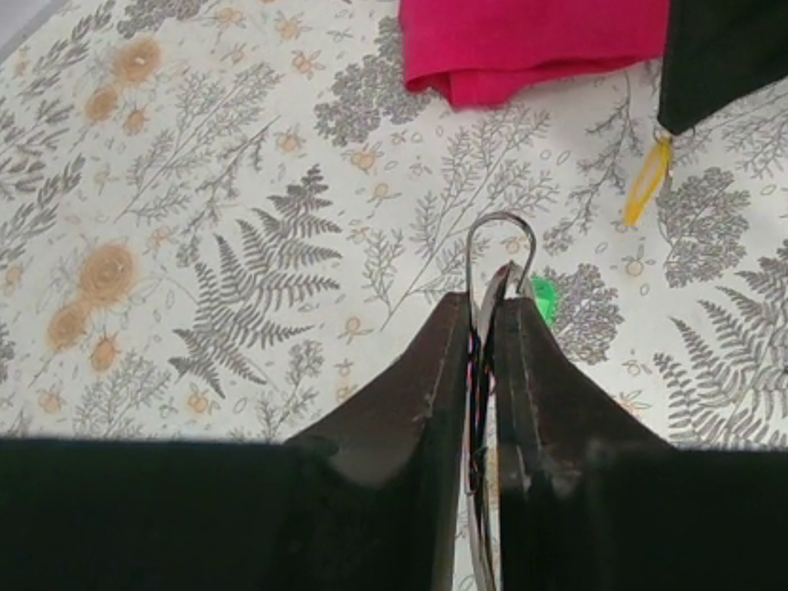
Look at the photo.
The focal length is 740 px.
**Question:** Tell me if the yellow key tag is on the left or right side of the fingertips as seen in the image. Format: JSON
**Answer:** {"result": "right"}

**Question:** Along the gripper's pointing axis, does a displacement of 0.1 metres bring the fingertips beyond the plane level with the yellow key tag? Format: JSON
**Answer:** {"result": false}

